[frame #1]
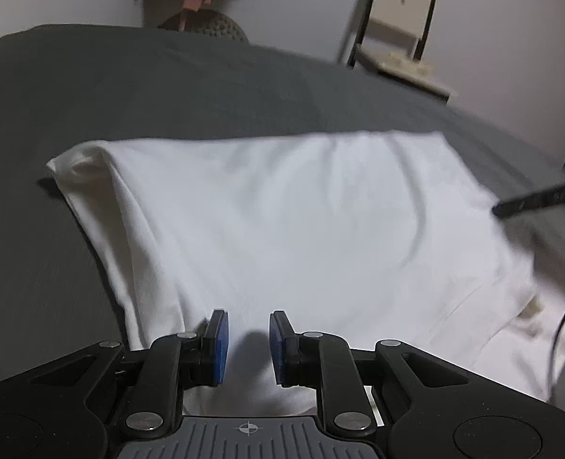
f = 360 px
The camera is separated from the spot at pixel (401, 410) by 0.2 ft.
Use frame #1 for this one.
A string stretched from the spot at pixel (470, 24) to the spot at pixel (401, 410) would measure 7.0 ft.
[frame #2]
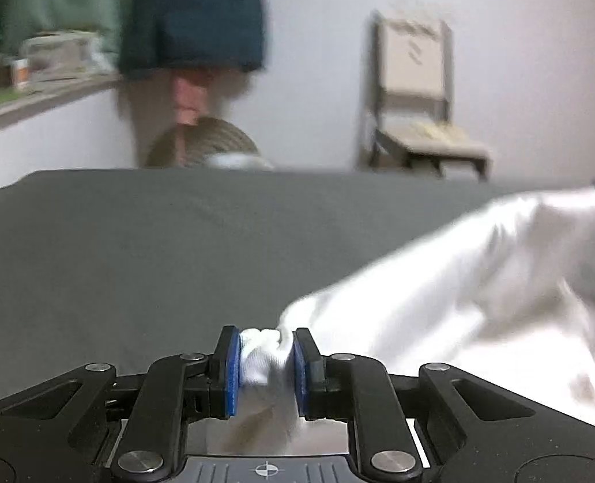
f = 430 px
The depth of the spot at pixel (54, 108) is 2.8 ft.
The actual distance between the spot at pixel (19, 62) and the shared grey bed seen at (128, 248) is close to 3.4 ft.
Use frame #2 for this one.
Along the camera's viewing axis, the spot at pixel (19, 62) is 3.4 ft out.
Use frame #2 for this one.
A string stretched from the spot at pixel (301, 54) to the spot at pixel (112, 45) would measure 2.7 ft.
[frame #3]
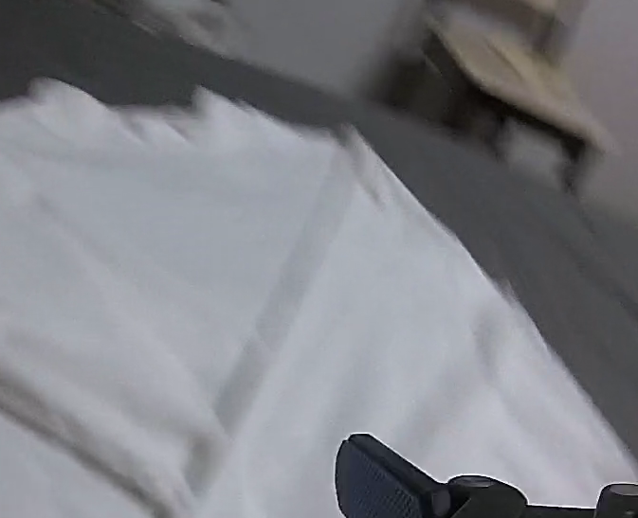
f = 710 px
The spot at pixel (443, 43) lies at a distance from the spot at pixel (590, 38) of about 1.9 ft.
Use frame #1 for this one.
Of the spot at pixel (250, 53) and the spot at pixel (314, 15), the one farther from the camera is the spot at pixel (314, 15).
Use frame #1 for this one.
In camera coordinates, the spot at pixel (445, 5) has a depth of 4.9 ft.
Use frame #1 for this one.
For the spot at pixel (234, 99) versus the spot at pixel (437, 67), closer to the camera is the spot at pixel (234, 99).
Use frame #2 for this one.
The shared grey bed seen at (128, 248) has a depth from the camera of 1.5 ft.
